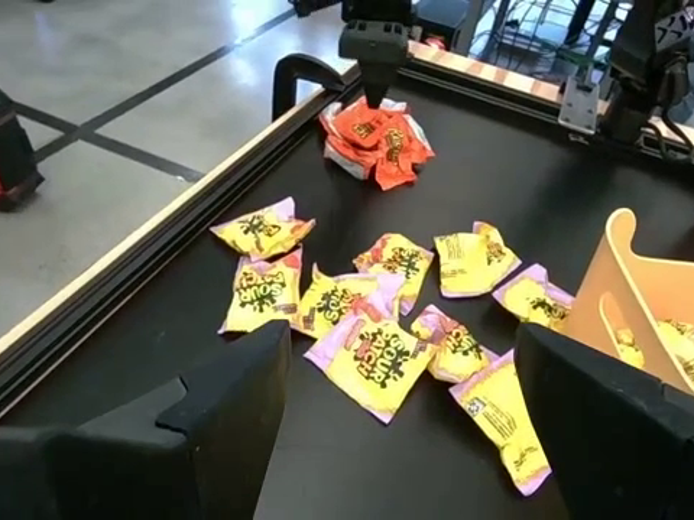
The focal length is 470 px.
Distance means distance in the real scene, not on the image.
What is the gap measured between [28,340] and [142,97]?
85.82 inches

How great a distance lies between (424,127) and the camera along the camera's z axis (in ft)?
2.018

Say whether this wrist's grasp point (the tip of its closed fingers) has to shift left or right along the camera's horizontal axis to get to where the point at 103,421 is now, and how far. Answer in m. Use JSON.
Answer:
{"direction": "left", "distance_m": 0.045}

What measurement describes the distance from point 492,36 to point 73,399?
278.8 centimetres

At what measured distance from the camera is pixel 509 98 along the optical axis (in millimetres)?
689

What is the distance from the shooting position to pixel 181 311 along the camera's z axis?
0.364 meters

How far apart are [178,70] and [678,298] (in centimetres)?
255.4

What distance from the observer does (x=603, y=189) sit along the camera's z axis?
561 millimetres

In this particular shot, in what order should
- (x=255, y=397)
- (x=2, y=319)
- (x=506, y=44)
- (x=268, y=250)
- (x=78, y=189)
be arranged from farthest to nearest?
1. (x=506, y=44)
2. (x=78, y=189)
3. (x=2, y=319)
4. (x=268, y=250)
5. (x=255, y=397)

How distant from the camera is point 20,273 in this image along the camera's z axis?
1406mm

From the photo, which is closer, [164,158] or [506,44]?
[164,158]

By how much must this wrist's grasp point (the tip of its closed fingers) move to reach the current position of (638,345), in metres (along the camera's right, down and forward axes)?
(0.154, 0.029, 0.152)

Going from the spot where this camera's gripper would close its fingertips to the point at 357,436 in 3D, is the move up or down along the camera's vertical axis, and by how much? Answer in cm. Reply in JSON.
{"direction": "down", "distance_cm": 9.7}

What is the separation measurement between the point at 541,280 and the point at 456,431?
0.173m

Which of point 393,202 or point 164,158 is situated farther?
point 164,158

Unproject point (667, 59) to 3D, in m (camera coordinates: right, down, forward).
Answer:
(0.378, -0.236, 0.536)

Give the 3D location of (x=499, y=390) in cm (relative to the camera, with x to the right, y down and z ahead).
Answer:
(10.6, 9.0, 31.9)

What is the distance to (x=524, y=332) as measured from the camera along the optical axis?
102mm

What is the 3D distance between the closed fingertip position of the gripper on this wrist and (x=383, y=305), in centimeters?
25.8

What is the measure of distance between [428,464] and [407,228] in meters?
0.232

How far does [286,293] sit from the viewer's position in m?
0.352

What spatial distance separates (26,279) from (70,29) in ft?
6.193

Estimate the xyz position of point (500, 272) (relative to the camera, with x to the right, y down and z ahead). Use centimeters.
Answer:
(13.4, 1.1, 40.4)

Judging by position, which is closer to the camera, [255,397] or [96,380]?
[255,397]

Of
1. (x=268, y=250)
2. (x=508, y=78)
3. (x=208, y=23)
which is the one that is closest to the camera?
(x=268, y=250)

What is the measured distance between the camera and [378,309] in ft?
1.174

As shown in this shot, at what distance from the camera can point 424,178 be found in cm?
53.2
